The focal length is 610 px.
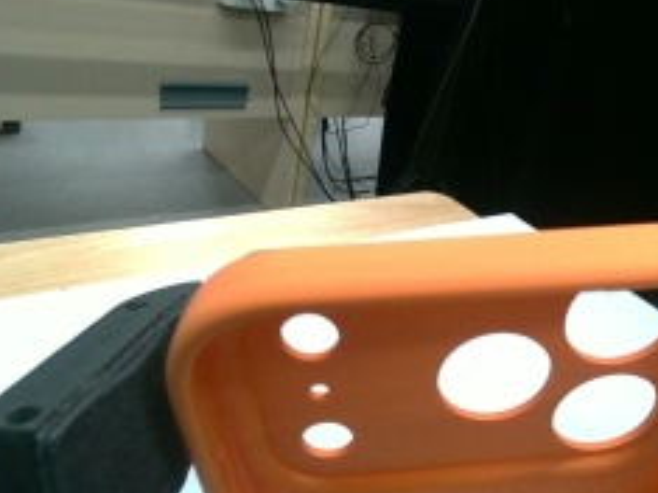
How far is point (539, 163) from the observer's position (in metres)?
1.548

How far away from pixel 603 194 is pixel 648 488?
143.4cm

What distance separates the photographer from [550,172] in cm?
151.8

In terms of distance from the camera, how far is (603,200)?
1.380 meters

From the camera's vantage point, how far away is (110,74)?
1421 millimetres

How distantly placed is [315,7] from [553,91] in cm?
63.5

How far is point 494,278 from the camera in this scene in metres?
0.067

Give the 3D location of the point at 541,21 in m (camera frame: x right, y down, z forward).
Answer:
(0.513, -0.545, 1.418)

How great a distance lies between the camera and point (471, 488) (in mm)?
93

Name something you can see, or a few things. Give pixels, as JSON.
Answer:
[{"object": "case", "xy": [477, 396]}]

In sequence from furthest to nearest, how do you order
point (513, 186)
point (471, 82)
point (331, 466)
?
point (513, 186) → point (471, 82) → point (331, 466)

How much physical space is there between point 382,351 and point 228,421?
0.081 ft

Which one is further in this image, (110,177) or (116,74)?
(110,177)

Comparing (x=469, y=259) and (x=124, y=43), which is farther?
(x=124, y=43)

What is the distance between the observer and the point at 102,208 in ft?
5.861

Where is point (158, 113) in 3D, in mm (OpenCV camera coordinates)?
(-392, -312, 1523)

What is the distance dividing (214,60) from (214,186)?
56.3 centimetres

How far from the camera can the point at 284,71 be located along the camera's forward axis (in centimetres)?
161.9
